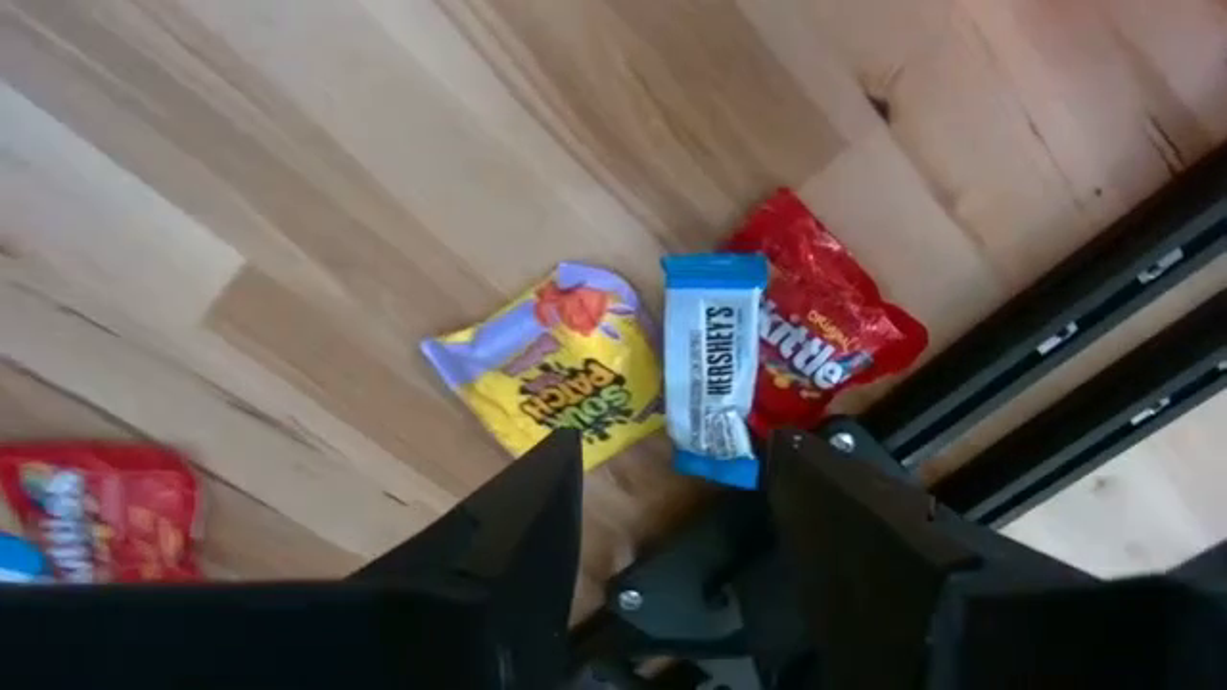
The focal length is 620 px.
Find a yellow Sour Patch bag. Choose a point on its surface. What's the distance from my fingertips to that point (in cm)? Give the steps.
Where the fingertips would meet: pixel (686, 452), depth ≈ 10.9 cm
Yellow Sour Patch bag: pixel (555, 374), depth ≈ 21.7 cm
Forward = object depth - fingertip depth = 21.7 - 10.9 = 10.8 cm
Right of the fingertips ≈ -3.5 cm
Down from the fingertips ≈ -0.9 cm
Straight-line distance = √(forward² + right² + down²) = √(10.8² + (-3.5)² + (-0.9)²) = 11.4 cm
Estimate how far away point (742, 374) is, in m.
0.209
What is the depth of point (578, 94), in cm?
18.8
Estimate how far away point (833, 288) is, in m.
0.208
